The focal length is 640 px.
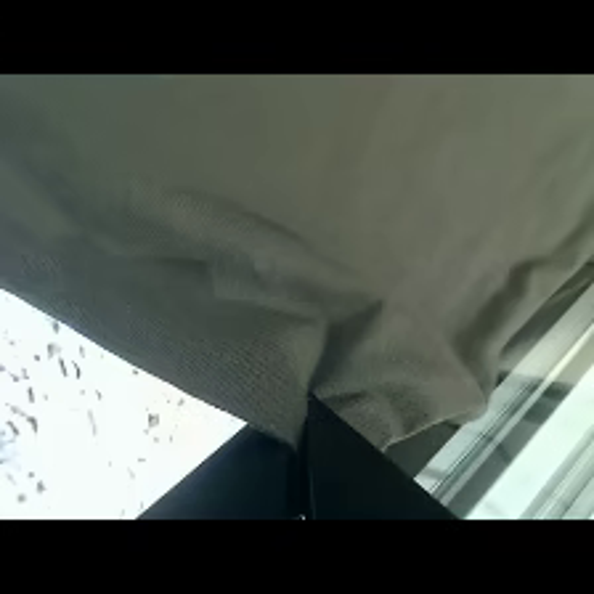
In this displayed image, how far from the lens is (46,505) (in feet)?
0.557

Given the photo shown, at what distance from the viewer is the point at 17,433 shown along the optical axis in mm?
166
